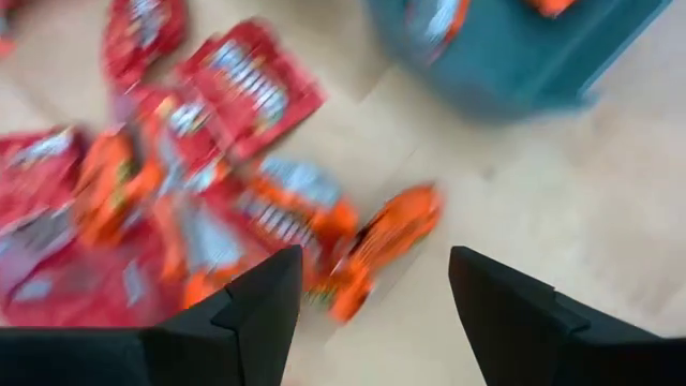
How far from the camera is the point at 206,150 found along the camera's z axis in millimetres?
218

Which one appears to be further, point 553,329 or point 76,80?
point 76,80

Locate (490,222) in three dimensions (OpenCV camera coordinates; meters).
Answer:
(0.090, 0.017, 0.213)

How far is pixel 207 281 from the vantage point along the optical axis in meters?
0.217

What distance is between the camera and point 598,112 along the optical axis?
21.0cm

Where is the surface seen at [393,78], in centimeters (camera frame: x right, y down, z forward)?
(3.2, -7.5, 22.6)

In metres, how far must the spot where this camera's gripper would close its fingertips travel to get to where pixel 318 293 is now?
0.099

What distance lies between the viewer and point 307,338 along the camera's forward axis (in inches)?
8.71

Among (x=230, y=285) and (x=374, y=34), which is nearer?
(x=230, y=285)

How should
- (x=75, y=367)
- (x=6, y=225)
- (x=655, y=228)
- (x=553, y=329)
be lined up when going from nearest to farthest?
(x=75, y=367) < (x=553, y=329) < (x=655, y=228) < (x=6, y=225)

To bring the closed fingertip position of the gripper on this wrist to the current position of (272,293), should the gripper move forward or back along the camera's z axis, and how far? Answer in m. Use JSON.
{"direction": "back", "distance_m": 0.036}

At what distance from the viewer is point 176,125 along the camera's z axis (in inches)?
8.53

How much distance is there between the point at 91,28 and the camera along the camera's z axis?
25.5 centimetres

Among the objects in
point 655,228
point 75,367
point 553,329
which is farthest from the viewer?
point 655,228

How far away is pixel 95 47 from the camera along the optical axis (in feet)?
0.832

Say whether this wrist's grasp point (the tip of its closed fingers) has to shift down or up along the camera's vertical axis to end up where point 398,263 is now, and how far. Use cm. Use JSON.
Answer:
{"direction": "down", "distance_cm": 2.5}

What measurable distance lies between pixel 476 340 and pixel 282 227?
12.7 centimetres

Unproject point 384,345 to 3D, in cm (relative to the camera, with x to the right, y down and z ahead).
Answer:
(2.5, 9.4, 21.5)

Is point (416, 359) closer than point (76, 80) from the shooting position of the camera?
Yes

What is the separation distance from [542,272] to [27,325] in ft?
1.117

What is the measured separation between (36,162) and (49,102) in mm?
53

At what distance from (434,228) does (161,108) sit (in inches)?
7.39

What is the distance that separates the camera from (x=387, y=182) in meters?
0.222

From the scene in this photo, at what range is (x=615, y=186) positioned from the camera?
20.6cm

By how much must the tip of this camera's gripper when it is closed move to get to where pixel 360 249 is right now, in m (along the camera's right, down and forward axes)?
(-0.001, 0.012, 0.084)

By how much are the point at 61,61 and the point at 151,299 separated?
0.190m

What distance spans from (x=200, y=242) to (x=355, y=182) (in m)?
0.104
